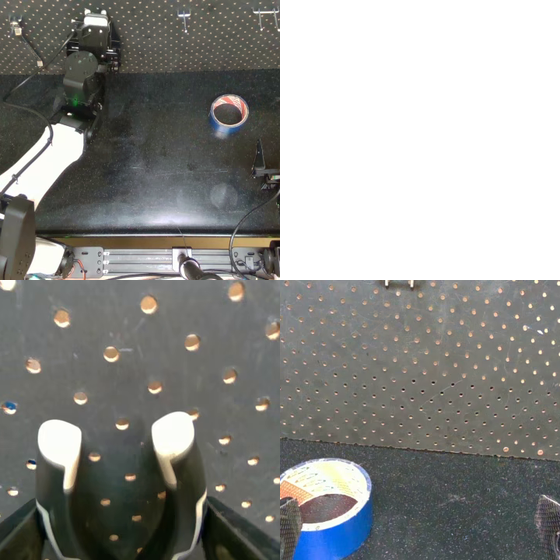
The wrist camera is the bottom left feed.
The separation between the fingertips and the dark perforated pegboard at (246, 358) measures 3 inches.
